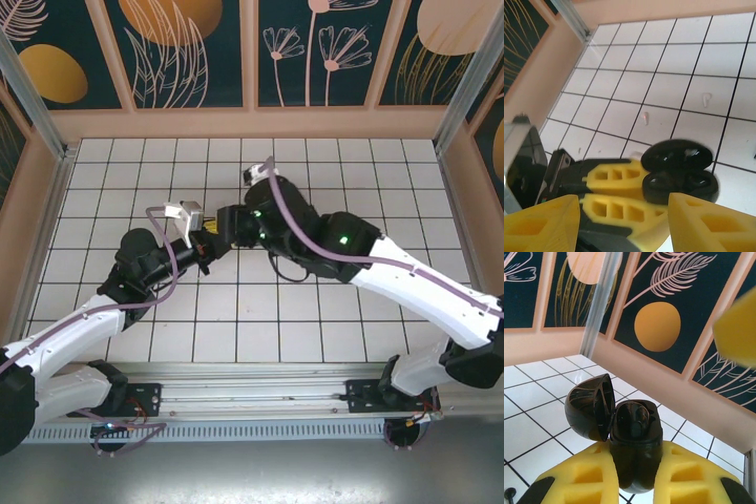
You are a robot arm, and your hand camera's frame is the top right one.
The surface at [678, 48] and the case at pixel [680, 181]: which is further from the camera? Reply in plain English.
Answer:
Between the surface at [678, 48] and the case at pixel [680, 181], the more distant from the lens is the surface at [678, 48].
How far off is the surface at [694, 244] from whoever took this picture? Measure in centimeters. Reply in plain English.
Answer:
The camera is separated from the surface at [694, 244] by 6.2 cm.
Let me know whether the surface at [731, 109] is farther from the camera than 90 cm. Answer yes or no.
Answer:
no
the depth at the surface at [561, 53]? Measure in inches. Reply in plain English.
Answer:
In camera coordinates, the surface at [561, 53] has a depth of 29.7 in.
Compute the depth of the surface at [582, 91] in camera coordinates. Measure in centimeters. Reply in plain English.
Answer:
The depth of the surface at [582, 91] is 64.6 cm.
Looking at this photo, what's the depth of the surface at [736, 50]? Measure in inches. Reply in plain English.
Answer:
Seen from the camera, the surface at [736, 50] lies at a depth of 19.8 in.
